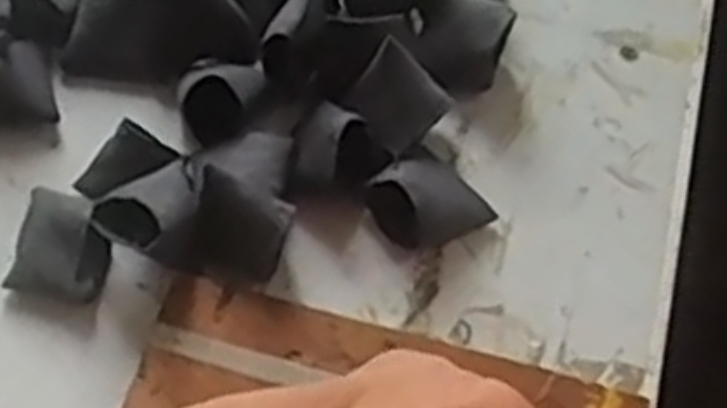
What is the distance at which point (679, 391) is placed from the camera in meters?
1.19

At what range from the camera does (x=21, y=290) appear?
435mm

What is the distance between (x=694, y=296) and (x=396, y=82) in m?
0.74

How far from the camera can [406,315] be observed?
1.435ft

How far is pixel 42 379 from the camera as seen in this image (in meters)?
0.42

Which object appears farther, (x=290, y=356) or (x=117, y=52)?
(x=117, y=52)

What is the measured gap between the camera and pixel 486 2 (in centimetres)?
47.5

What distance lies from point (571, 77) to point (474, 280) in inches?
3.99

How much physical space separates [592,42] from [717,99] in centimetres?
50.4

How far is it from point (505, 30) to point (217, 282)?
0.516 feet

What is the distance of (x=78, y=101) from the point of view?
0.48 meters

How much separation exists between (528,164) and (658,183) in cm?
5.1

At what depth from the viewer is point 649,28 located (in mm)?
502

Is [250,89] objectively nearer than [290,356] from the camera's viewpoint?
No

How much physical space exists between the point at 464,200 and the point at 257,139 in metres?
0.08

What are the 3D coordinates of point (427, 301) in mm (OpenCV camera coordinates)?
(24, 37, 441)

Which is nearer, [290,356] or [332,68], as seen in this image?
[290,356]

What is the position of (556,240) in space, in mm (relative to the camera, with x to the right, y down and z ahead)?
(74, 14, 453)

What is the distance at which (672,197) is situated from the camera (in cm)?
46.0

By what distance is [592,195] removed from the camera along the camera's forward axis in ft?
1.52

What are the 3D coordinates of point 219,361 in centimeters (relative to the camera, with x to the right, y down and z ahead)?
(-5.1, 5.6, 41.4)
